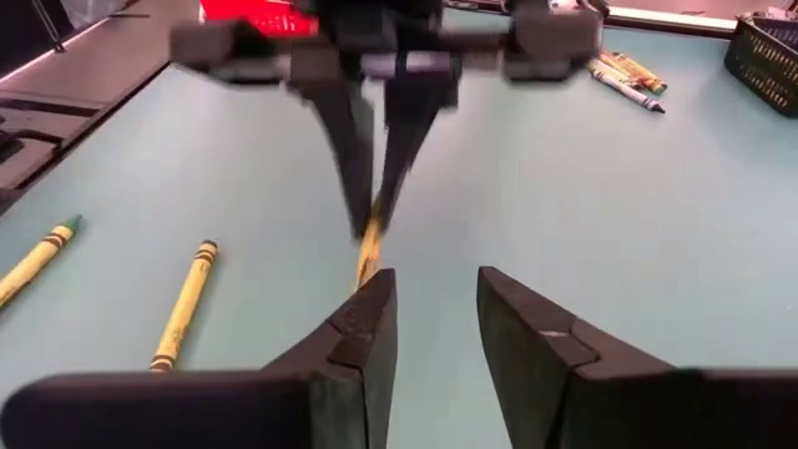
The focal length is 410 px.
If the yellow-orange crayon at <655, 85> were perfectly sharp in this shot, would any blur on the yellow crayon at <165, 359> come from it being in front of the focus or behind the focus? in front of the focus
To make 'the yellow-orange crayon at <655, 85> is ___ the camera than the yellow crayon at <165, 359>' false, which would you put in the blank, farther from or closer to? closer to
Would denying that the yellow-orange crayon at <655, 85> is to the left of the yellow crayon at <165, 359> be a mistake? no
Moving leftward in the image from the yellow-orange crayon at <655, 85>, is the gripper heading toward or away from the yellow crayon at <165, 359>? toward
